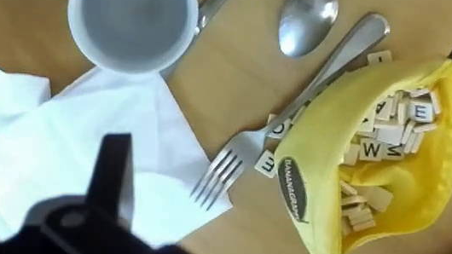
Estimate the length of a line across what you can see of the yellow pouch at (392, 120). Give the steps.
True size ≈ 12.8 cm
Endpoints: (367, 66), (437, 217)
Size in the image = √((437 - 367)² + (217 - 66)²) = 166 px
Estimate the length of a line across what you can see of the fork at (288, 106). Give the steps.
True size ≈ 21.1 cm
Endpoints: (193, 199), (382, 16)
Size in the image = √((382 - 193)² + (199 - 16)²) = 263 px
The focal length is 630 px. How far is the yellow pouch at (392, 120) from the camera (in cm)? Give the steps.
Depth = focal length · true size / size in the image = 630 · 12.8 / 166 = 48.6 cm
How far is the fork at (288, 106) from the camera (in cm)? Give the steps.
Depth = focal length · true size / size in the image = 630 · 21.1 / 263 = 50.5 cm
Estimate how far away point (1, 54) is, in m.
0.493
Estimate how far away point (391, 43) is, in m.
0.507
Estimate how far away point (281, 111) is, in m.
0.509
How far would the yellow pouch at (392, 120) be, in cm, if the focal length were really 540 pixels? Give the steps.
Depth = focal length · true size / size in the image = 540 · 12.8 / 166 = 41.6 cm
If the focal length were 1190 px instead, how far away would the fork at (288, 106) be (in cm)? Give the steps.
Depth = focal length · true size / size in the image = 1190 · 21.1 / 263 = 95.5 cm
